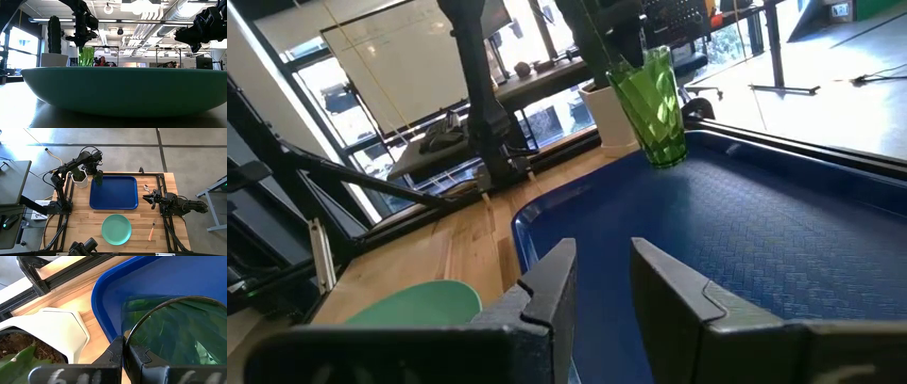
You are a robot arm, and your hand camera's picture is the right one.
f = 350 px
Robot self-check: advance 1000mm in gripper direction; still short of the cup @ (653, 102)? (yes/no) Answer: No.
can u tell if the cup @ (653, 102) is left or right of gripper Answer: Right.
